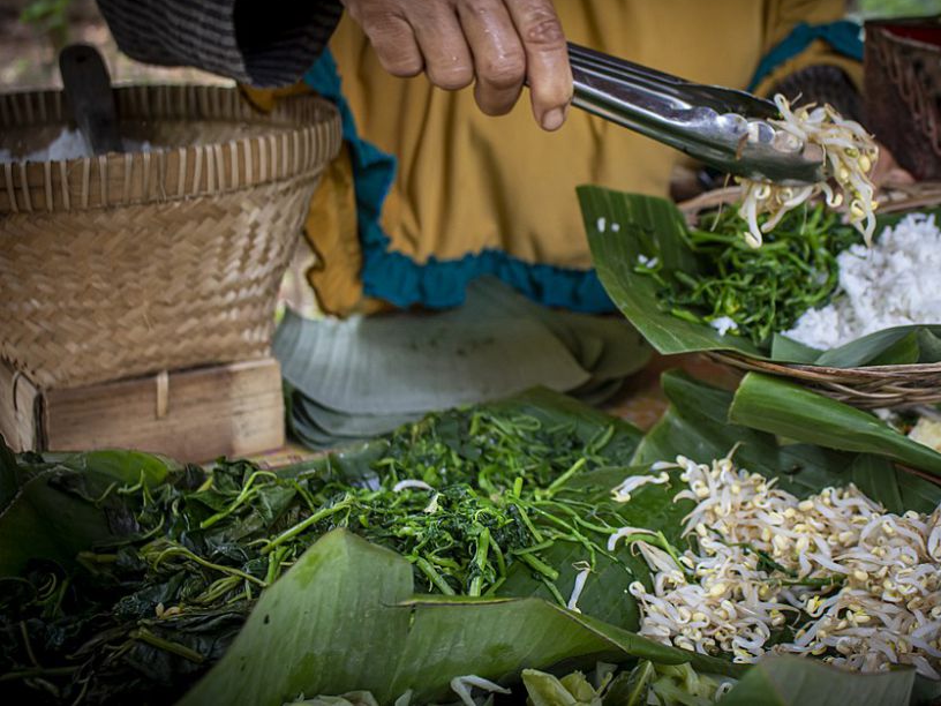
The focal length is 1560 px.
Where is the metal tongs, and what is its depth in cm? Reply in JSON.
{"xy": [691, 118], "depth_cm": 71.6}
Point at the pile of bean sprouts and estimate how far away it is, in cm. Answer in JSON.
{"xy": [803, 573], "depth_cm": 68.1}
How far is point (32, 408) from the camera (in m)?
0.808
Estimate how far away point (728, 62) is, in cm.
103.7
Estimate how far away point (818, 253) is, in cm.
81.5
